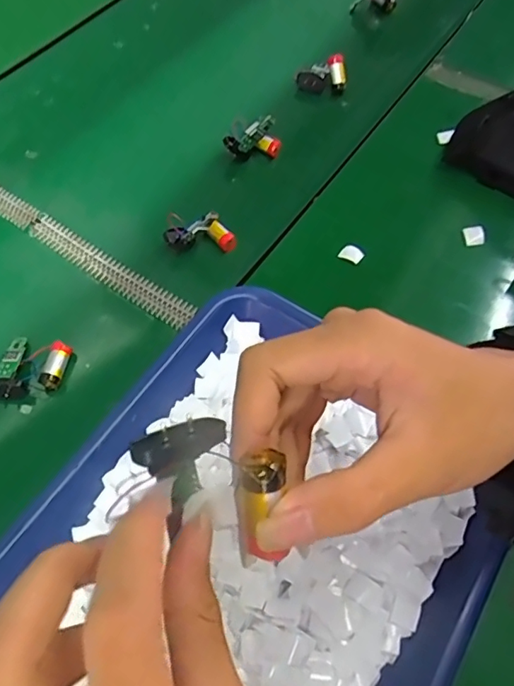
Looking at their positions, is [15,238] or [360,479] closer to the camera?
[360,479]

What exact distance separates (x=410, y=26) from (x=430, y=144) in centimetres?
23.1

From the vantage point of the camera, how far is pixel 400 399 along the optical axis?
0.614ft

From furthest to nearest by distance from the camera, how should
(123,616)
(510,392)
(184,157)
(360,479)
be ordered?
(184,157), (510,392), (360,479), (123,616)

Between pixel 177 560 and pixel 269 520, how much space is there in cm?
3.1

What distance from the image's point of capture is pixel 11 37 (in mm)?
594

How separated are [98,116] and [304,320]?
344 millimetres

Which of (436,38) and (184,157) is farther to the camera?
(436,38)

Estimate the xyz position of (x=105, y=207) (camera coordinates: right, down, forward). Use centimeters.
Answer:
(-15.1, -13.5, 50.6)

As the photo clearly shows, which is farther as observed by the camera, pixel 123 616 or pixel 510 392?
pixel 510 392

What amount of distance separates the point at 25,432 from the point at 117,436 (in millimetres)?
110

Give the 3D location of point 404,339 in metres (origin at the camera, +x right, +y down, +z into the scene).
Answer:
(0.051, -0.002, 0.184)

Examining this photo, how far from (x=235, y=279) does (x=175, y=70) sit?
0.31 meters

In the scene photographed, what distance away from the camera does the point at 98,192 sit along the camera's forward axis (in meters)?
0.51

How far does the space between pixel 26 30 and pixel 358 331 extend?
0.64 metres

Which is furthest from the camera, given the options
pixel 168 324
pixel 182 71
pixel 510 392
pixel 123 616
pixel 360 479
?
pixel 182 71

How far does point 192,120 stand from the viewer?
1.790 feet

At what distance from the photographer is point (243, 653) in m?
0.31

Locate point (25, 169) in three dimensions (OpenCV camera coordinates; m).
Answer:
(-0.242, -0.182, 0.526)

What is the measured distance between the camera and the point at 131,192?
1.639 feet

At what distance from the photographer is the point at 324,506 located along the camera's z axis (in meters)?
0.17

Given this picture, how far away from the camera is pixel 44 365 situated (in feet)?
1.33

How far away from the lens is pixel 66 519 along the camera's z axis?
1.127 ft
